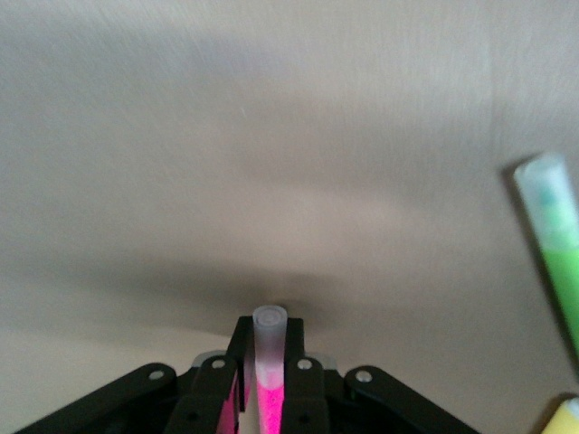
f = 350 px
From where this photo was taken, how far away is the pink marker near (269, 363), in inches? Around 6.2 in.
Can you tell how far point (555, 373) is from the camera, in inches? The depth is 6.7 in.
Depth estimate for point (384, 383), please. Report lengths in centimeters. About 10.7 cm.
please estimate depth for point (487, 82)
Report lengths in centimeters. It's about 12.3 cm away.
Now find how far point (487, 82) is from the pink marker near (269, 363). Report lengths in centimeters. It's about 14.2 cm.
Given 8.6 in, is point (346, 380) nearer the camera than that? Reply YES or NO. YES
